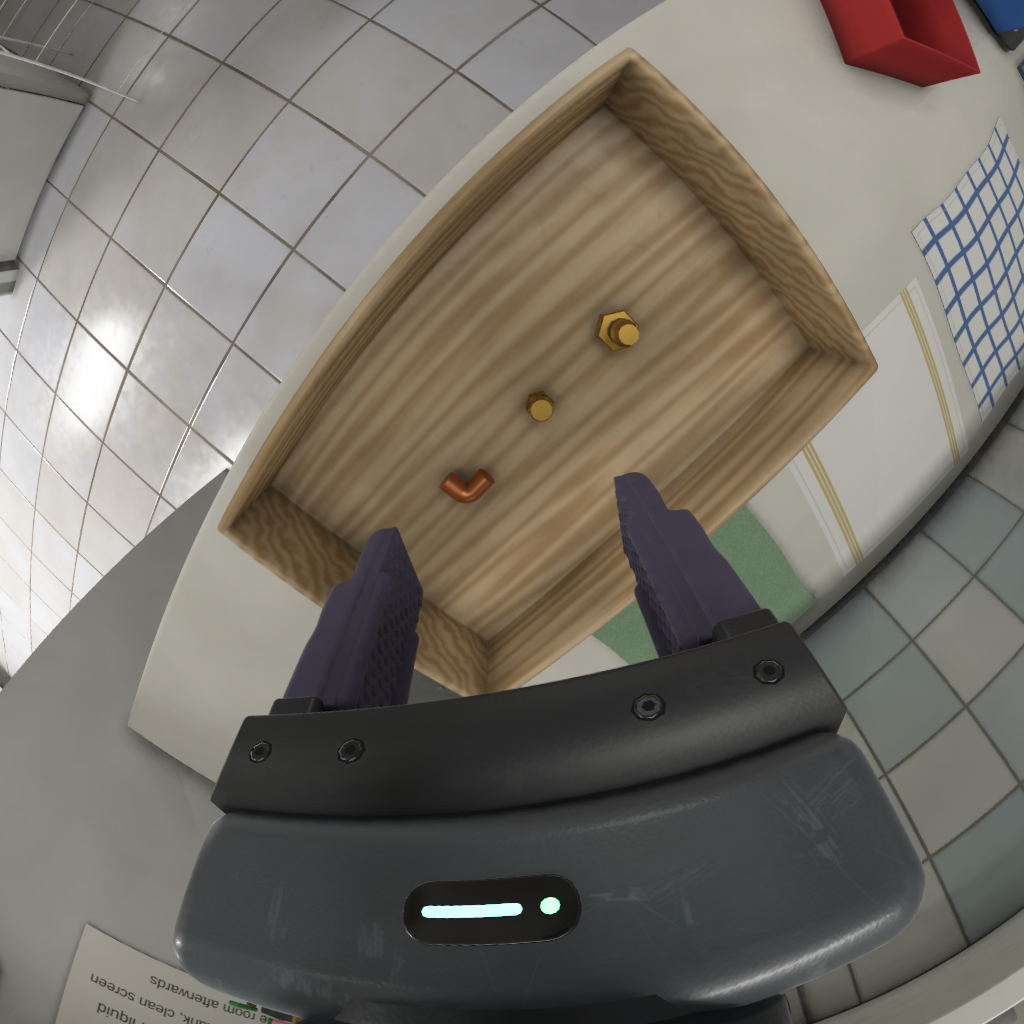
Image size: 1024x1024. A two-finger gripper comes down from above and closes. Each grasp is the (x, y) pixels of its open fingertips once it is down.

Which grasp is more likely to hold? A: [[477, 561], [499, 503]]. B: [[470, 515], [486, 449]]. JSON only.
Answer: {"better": "B", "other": "misses"}

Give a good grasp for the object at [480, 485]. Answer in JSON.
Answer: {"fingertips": [[428, 474], [504, 486]]}

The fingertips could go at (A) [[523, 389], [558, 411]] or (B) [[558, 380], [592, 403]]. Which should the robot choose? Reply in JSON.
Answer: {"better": "A", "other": "misses"}

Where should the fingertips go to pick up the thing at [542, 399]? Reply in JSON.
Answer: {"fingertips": [[511, 411], [564, 394]]}

